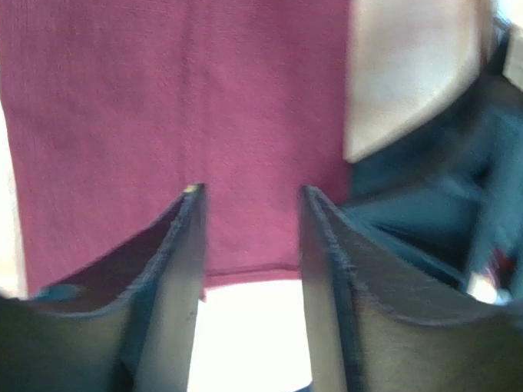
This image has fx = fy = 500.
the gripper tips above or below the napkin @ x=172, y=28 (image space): below
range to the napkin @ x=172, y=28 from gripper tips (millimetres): 119
